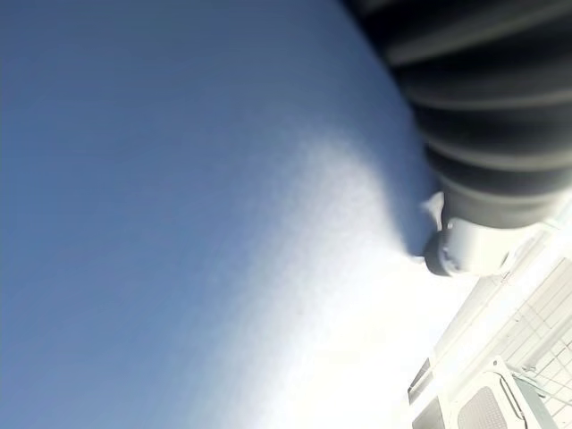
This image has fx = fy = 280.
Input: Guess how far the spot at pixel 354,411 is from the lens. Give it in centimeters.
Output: About 16.0cm from the camera.
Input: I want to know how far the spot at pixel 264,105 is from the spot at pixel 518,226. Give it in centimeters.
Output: ~9.0cm
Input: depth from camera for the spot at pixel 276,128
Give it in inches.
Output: 3.0in.
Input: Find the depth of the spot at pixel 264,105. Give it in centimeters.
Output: About 7.2cm from the camera.
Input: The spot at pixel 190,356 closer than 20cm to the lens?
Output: Yes
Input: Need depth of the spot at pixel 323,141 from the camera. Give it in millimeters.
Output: Its depth is about 83mm.
